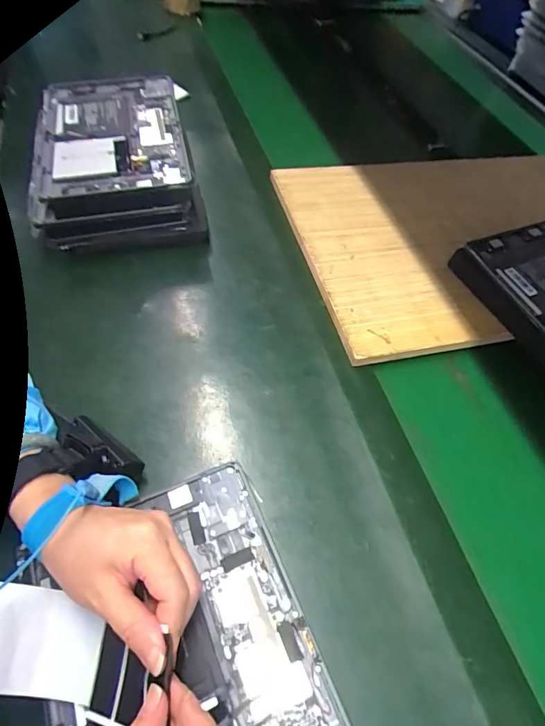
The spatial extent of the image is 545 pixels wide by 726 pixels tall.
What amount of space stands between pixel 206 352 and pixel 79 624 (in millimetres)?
260

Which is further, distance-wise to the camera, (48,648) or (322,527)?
(322,527)

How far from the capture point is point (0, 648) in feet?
0.84

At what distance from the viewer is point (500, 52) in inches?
39.02

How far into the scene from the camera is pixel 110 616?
0.24m

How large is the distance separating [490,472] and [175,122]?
56.7cm

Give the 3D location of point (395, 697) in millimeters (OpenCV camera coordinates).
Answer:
(87, 235, 297)

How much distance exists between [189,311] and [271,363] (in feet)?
0.39

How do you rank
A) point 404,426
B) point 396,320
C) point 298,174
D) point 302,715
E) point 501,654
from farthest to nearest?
point 298,174 > point 396,320 > point 404,426 > point 501,654 > point 302,715

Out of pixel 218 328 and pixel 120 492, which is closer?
pixel 120 492

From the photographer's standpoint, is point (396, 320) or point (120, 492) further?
point (396, 320)

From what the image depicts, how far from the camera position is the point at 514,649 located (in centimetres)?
31.6

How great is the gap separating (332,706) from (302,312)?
1.159 ft

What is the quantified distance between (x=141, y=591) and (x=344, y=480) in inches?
7.63

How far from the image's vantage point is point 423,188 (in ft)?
2.02

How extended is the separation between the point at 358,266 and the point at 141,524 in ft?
1.26

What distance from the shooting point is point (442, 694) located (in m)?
0.30

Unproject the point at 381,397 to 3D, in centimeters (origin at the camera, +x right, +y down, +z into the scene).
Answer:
(11.0, 3.5, 42.7)

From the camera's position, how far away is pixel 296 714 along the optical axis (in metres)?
0.27

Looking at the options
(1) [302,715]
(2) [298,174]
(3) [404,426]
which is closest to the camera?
(1) [302,715]

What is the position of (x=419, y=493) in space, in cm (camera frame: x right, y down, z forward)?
(12.9, 11.5, 37.0)

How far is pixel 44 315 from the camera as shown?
0.46 meters

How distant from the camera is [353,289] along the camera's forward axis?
49.0 cm
